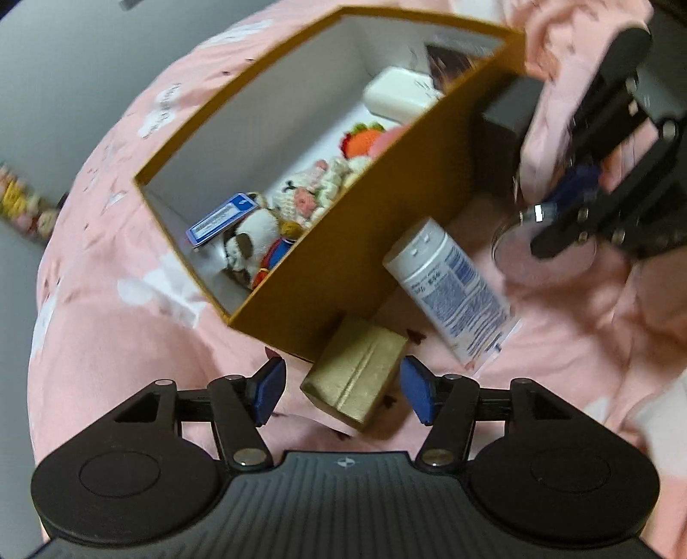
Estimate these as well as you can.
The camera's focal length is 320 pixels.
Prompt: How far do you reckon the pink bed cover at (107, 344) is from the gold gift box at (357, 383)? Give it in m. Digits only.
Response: 0.193

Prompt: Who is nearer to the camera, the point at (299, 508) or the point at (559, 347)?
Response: point at (299, 508)

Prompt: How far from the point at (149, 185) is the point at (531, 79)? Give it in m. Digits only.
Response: 0.334

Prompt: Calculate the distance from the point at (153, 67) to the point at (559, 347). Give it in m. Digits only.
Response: 2.144

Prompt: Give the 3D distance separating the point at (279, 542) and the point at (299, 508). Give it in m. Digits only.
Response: 0.008

